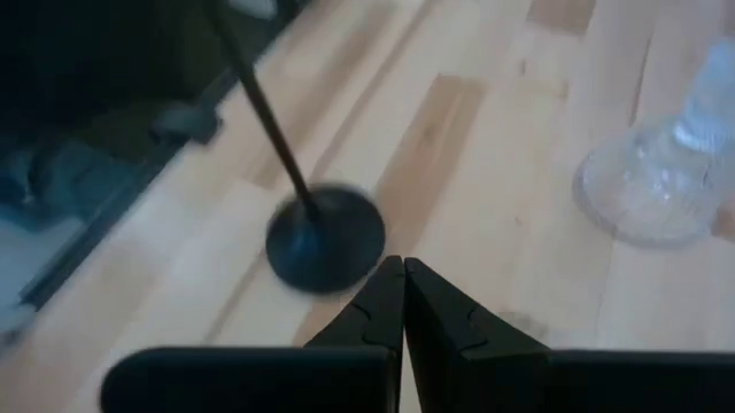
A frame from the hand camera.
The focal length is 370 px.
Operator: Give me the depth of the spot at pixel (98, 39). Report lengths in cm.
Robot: Roughly 50.3cm from the viewpoint.
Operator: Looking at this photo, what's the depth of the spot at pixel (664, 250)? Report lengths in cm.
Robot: About 19.1cm.
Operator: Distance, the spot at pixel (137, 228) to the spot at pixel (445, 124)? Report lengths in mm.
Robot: About 207mm.
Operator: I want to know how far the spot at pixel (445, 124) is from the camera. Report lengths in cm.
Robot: Its depth is about 24.8cm.
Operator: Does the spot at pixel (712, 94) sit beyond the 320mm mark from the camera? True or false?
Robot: false
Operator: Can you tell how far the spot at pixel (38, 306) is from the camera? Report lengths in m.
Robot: I'd say 0.213m.
